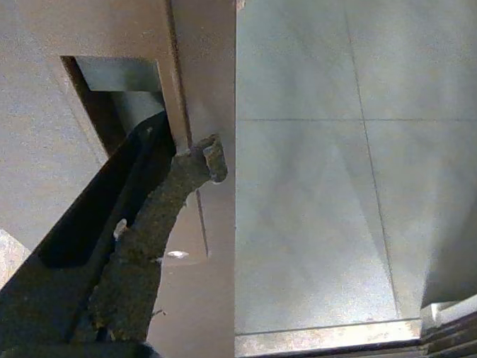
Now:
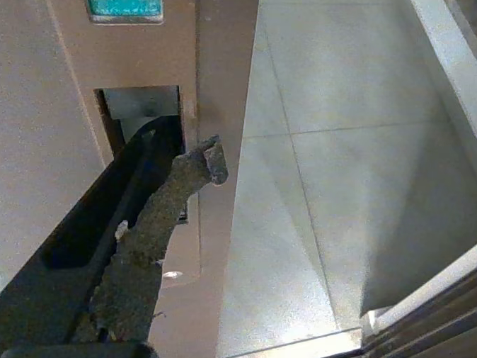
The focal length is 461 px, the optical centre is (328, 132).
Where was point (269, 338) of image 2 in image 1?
[331, 317]
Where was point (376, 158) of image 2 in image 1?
[448, 152]
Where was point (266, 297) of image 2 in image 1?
[330, 277]
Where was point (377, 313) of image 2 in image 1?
[440, 307]
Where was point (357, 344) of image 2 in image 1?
[416, 335]
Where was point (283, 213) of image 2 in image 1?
[352, 198]
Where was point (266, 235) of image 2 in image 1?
[334, 217]
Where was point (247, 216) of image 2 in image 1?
[317, 197]
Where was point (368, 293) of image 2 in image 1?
[431, 285]
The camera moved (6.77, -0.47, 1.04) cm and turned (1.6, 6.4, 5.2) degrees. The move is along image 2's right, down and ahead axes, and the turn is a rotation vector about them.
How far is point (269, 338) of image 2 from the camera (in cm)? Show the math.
Same point in image 1: (331, 317)
Lens distortion: small
Without the rotation = (331, 317) rotated by (-1.6, -6.4, -5.2) degrees = (297, 334)
Shift in x = 297 - 269 = 28 px
Pixels from centre = 297 - 328 = -31 px
Depth = (focal length * move right - pixels from centre * move ahead) / shift = (461 * 6.77 - (-31) * 1.04) / 28 = (3120.97 - (-32.24)) / 28 = 3153.21 / 28 = 112.6 cm
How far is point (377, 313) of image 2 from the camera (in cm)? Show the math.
Same point in image 1: (440, 307)
Lens distortion: small
Without the rotation = (440, 307) rotated by (-1.6, -6.4, -5.2) degrees = (403, 309)
Shift in x = 403 - 377 = 26 px
Pixels from centre = 403 - 328 = 75 px
Depth = (focal length * move right - pixels from centre * move ahead) / shift = (461 * 6.77 - 75 * 1.04) / 26 = (3120.97 - 78) / 26 = 3042.97 / 26 = 117.0 cm
